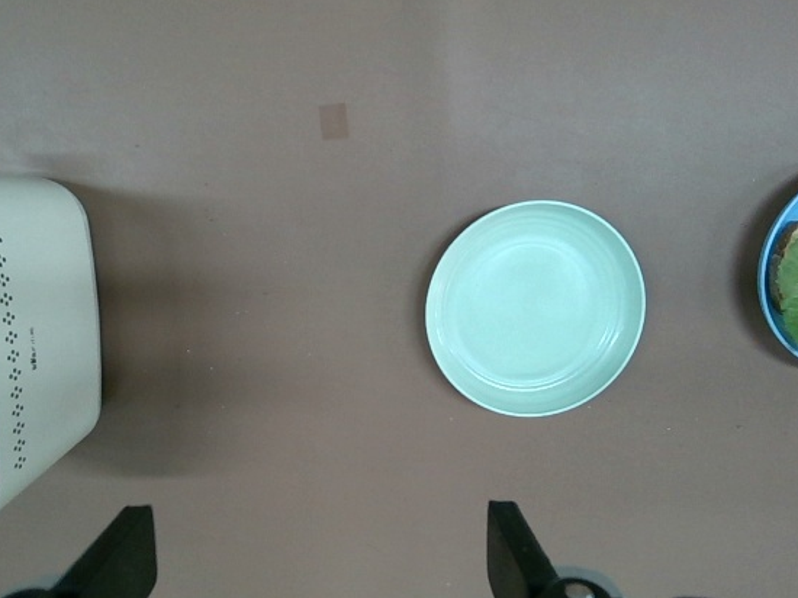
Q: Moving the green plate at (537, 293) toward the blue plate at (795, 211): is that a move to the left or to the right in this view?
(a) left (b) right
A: (b)
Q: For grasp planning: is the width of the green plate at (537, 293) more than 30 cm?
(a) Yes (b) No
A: (b)
